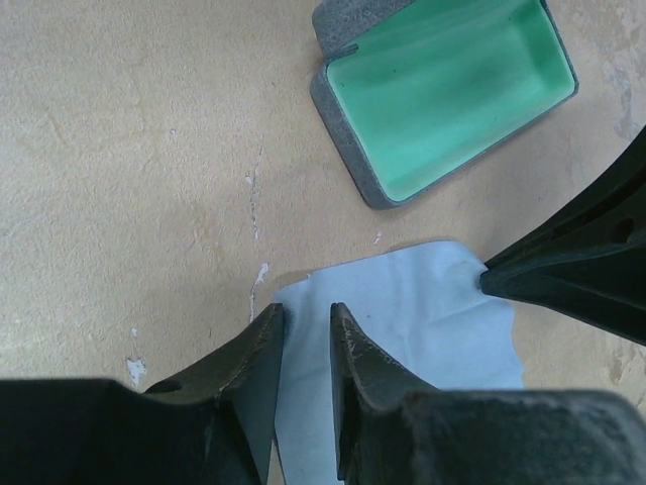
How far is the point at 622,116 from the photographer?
10.94 inches

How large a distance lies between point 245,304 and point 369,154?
0.077 metres

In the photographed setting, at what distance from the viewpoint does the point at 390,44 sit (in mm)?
179

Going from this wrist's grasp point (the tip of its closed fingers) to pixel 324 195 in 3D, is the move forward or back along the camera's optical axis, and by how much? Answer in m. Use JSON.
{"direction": "forward", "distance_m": 0.019}

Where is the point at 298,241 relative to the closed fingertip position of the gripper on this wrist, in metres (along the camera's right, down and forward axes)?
(-0.004, -0.026, 0.012)

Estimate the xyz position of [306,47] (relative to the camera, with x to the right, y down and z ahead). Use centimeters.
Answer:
(-0.9, -8.6, 17.0)

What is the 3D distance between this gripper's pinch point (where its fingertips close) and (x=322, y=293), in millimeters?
17

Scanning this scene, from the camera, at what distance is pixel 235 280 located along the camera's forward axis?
5.81 inches

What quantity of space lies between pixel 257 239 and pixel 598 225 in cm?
12.2

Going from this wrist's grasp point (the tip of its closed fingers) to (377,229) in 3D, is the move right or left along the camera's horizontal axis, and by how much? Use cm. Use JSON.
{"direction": "right", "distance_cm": 3.0}

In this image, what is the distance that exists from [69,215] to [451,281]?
16.2 centimetres

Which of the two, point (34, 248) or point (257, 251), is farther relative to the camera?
point (257, 251)

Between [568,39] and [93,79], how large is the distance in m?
0.282

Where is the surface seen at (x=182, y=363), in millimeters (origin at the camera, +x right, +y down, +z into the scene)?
(-51, 41, 137)

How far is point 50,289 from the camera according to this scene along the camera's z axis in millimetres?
122

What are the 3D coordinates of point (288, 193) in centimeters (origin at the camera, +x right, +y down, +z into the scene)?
(-1.6, -2.1, 16.0)

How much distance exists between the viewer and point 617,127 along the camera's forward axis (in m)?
0.274

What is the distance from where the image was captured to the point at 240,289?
0.486ft

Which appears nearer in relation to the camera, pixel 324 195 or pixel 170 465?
pixel 170 465

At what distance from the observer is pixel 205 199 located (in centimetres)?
14.5

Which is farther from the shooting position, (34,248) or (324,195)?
(324,195)

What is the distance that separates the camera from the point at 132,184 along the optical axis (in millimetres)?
135

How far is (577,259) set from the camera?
140 mm

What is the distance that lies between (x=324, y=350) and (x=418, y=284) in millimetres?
55

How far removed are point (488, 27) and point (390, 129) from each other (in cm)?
9.8

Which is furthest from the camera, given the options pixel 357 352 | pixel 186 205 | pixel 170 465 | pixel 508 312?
pixel 508 312

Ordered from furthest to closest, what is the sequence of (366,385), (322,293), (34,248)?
(322,293) → (34,248) → (366,385)
